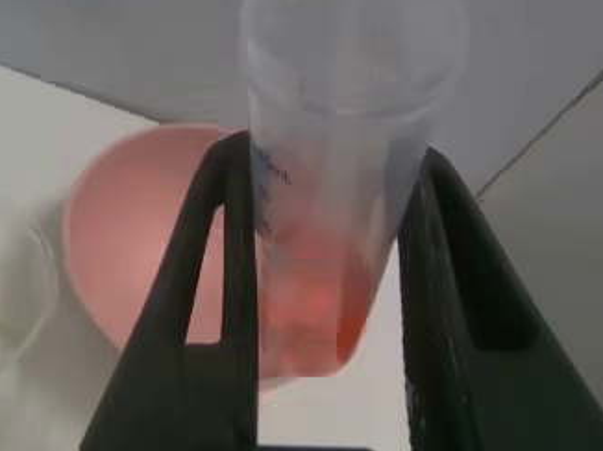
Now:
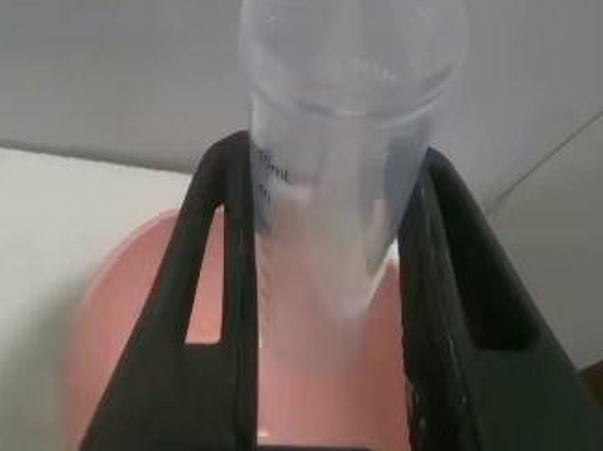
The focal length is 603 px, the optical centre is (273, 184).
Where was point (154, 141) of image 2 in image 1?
[177, 103]
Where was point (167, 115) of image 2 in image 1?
[189, 82]
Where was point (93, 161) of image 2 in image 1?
[130, 112]
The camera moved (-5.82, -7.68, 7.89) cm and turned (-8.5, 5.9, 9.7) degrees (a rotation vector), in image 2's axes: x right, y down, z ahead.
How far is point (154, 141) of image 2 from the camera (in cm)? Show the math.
In image 1: (177, 103)
Lens distortion: small
Without the rotation = (177, 103) rotated by (8.5, -5.9, -9.7) degrees = (87, 31)
Shift in y = 31 - 141 = -110 px
Pixels from centre = 31 - 184 = -153 px
Depth = (focal length × move down - pixels from centre × move ahead) / shift = (603 × (-7.68) - (-153) × 7.89) / (-110) = (-4631.04 - (-1207.17)) / (-110) = -3423.87 / (-110) = 31.1 cm
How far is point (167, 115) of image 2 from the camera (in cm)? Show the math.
In image 1: (189, 82)
Lens distortion: small
Without the rotation = (189, 82) rotated by (8.5, -5.9, -9.7) degrees = (96, 6)
Shift in y = 6 - 115 = -109 px
Pixels from centre = 6 - 184 = -178 px
Depth = (focal length × move down - pixels from centre × move ahead) / shift = (603 × (-7.68) - (-178) × 7.89) / (-109) = (-4631.04 - (-1404.42)) / (-109) = -3226.62 / (-109) = 29.6 cm
